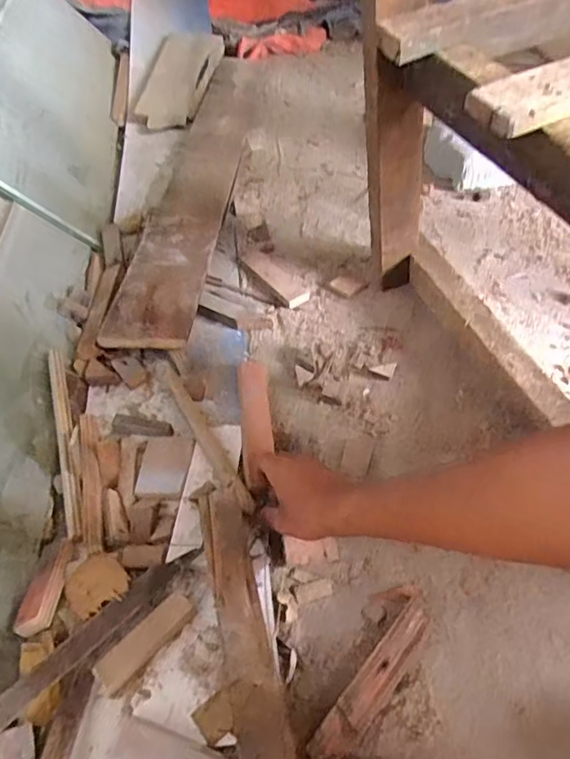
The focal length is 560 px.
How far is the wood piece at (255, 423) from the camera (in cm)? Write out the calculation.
Opposite edges: (252, 359), (259, 486)
Real size: about 15.8 cm
Size in the image = sqrt((259 - 252)^2 + (486 - 359)^2) = 127 px
Distance from the camera = focal length * real size / size in the image = 560 * 15.8 / 127 = 69.7 cm
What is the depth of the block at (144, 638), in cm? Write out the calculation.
Opposite edges: (99, 684), (190, 601)
Real size: about 11.7 cm
Size in the image = sqrt((190 - 99)^2 + (684 - 601)^2) = 123 px
Distance from the camera = focal length * real size / size in the image = 560 * 11.7 / 123 = 53.3 cm
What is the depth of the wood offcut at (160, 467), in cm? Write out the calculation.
Opposite edges: (165, 437), (165, 498)
Real size: about 7.3 cm
Size in the image = 498 - 437 = 61 px
Distance from the camera = focal length * real size / size in the image = 560 * 7.3 / 61 = 67.0 cm
